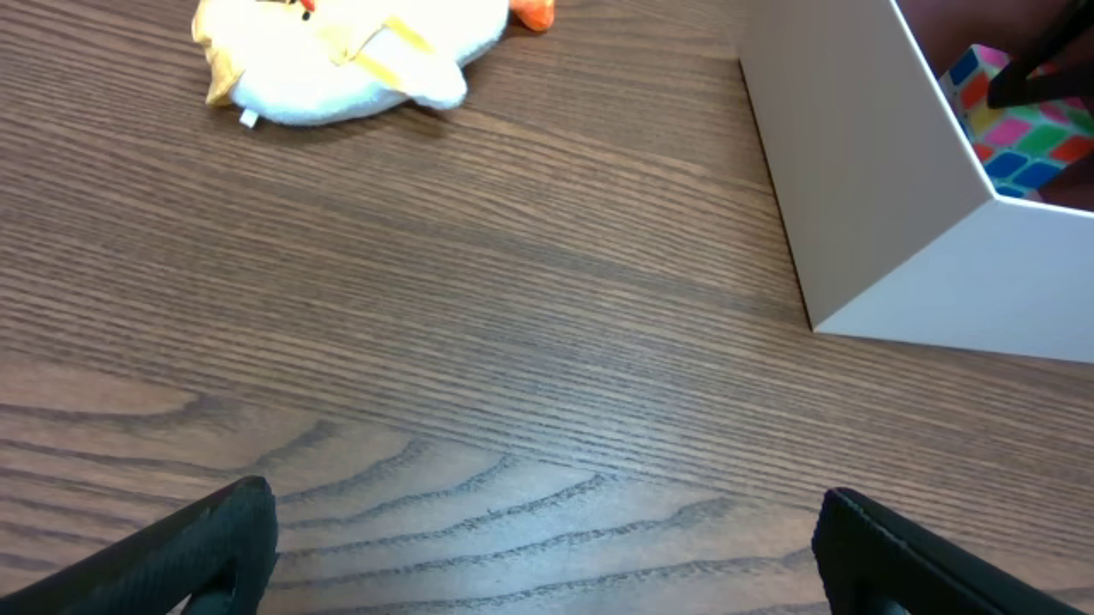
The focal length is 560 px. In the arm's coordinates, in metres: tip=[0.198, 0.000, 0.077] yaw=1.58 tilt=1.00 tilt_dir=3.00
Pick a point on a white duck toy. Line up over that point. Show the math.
White duck toy: pixel (317, 60)
Going straight down, the gripper lands at: (481, 558)
Error right in the image: about -0.079 m
Error up in the image: about 0.171 m
Image right, in the arm's axes = (cos(yaw), sin(yaw)) = (cos(1.58), sin(1.58)) = (-0.009, 1.000)
Image up, in the arm's axes = (-sin(yaw), cos(yaw)) = (-1.000, -0.009)
Move = error right * image right + error up * image up = -0.079 * (-0.009, 1.000) + 0.171 * (-1.000, -0.009) = (-0.170, -0.081) m
Goal = tip + move = (0.198, 0.000) + (-0.170, -0.081) = (0.028, -0.081) m
Length of the move = sqrt((-0.170)^2 + (-0.081)^2) = 0.188 m
Already lined up (within 0.02 m)? 0.188 >= 0.02, so no
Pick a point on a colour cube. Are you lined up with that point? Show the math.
Colour cube: pixel (1035, 137)
Going straight down, the gripper lands at: (481, 558)
Error right in the image: about 0.262 m
Error up in the image: about 0.200 m
Image right, in the arm's axes = (cos(yaw), sin(yaw)) = (cos(1.58), sin(1.58)) = (-0.009, 1.000)
Image up, in the arm's axes = (-sin(yaw), cos(yaw)) = (-1.000, -0.009)
Move = error right * image right + error up * image up = 0.262 * (-0.009, 1.000) + 0.200 * (-1.000, -0.009) = (-0.202, 0.260) m
Goal = tip + move = (0.198, 0.000) + (-0.202, 0.260) = (-0.004, 0.260) m
Length of the move = sqrt((-0.202)^2 + 0.260^2) = 0.329 m
Lined up (within 0.02 m)? 0.329 >= 0.02, so no
